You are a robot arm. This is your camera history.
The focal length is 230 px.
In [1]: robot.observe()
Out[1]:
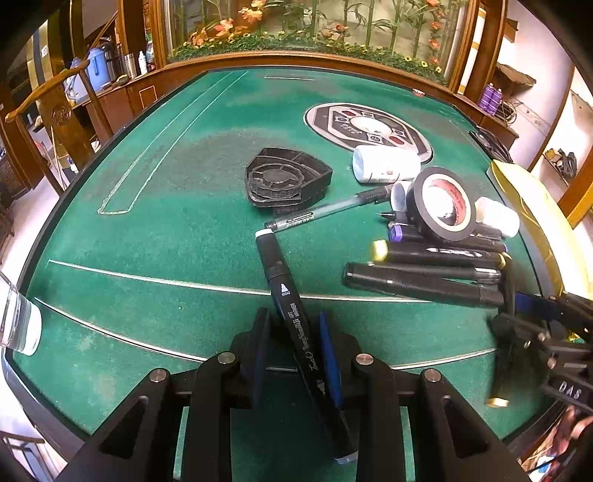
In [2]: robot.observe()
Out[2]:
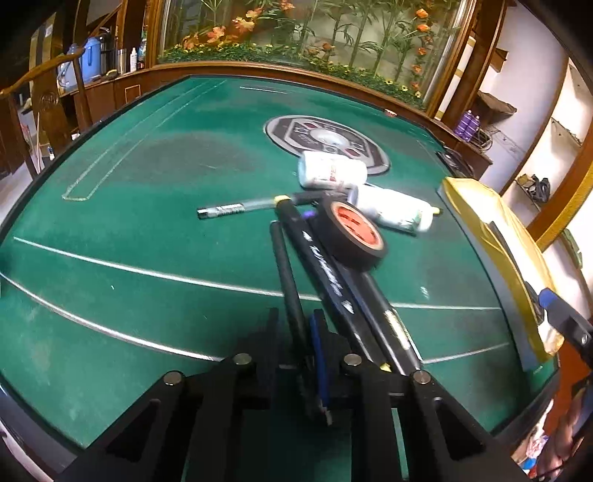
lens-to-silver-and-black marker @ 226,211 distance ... 6.6 inches
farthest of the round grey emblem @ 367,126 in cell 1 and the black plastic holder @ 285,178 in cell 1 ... The round grey emblem
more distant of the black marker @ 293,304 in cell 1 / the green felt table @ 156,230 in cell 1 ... The green felt table
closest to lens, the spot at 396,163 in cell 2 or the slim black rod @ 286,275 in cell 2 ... The slim black rod @ 286,275 in cell 2
